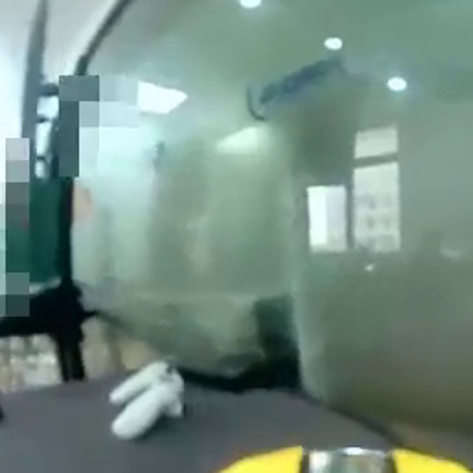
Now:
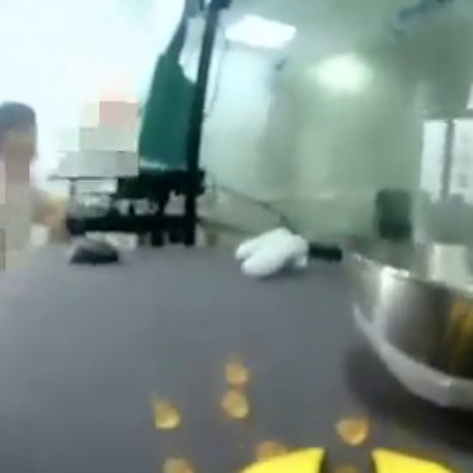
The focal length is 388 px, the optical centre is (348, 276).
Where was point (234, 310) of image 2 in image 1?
out of view
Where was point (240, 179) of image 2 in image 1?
[128, 276]
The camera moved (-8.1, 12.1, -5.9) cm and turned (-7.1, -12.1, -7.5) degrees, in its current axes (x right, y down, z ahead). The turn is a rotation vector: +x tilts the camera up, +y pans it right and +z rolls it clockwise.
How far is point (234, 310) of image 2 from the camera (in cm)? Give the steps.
In image 1: out of view, so can't triangulate
Depth by eye ~ 39.8 cm
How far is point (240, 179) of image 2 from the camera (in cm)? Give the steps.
In image 1: (128, 276)
Lens distortion: too large to triangulate
Depth by eye ~ 137.4 cm
